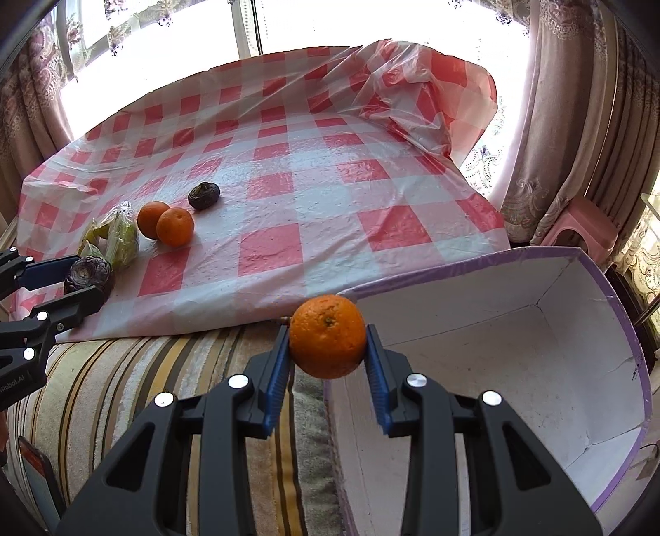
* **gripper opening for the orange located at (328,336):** 1.3 inches.
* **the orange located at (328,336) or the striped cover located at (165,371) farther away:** The striped cover.
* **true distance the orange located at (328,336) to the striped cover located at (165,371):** 5.2 inches.
